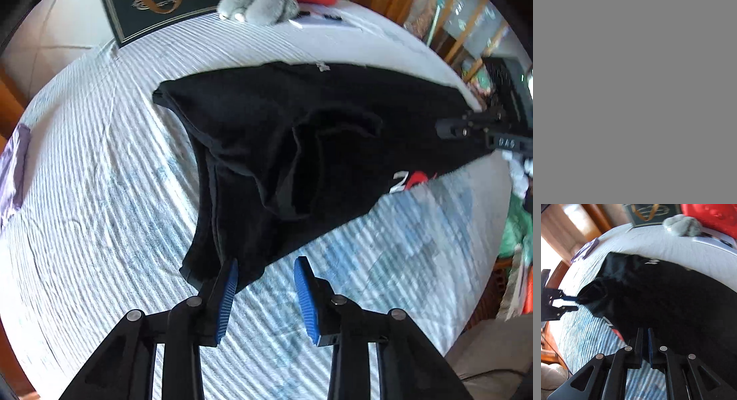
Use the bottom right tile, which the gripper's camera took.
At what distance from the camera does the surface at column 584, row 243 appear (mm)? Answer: 1009
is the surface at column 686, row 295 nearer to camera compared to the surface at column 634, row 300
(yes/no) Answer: Yes
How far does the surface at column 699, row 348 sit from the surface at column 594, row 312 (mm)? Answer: 218
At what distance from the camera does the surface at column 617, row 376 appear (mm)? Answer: 45
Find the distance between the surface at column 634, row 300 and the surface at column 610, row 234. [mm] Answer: 584
